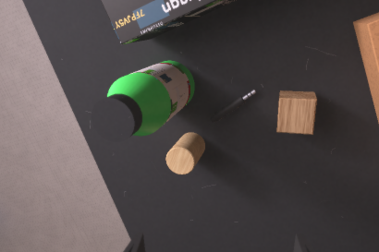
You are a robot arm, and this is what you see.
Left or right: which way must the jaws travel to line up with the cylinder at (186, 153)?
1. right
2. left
2

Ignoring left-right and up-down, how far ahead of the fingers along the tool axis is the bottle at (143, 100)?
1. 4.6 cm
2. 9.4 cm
2

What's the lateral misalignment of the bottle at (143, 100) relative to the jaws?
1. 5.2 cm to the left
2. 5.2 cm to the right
1

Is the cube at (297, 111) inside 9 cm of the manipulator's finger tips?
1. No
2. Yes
1

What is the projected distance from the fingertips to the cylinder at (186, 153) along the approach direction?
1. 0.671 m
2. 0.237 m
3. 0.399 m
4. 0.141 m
4

